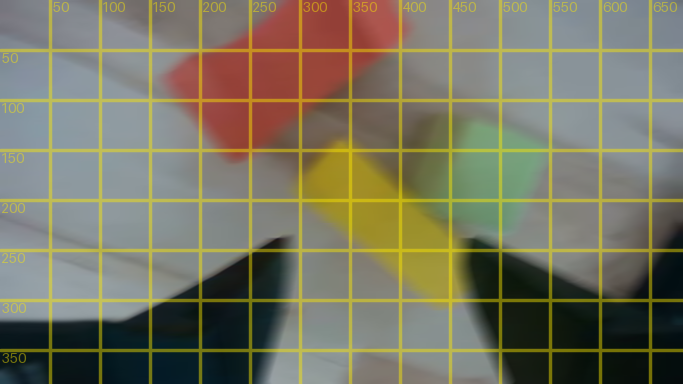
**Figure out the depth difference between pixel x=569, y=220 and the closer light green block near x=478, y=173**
39 mm

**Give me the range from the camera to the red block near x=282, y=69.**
95 mm

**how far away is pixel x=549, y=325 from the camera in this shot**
68 mm

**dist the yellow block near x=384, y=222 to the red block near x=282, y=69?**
57 mm

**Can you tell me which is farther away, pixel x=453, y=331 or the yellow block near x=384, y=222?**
pixel x=453, y=331

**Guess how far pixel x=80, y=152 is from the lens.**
114 mm

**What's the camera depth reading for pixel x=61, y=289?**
126 mm

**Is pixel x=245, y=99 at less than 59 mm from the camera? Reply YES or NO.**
NO

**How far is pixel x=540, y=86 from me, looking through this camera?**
123 mm

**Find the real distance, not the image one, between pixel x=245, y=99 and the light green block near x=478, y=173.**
69 mm

